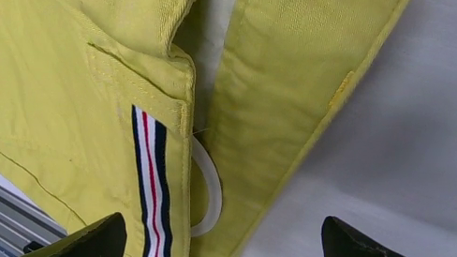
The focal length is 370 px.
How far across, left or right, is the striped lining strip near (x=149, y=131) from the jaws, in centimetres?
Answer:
For the fingers to line up with the striped lining strip near (x=149, y=131), the hand should shift 2.7 centimetres left.
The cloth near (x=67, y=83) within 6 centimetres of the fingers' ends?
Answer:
No
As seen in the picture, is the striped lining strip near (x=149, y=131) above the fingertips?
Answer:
Yes.
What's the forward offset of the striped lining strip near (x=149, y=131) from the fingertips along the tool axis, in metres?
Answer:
The remaining forward travel before the fingers are even with the striped lining strip near (x=149, y=131) is 0.021 metres.
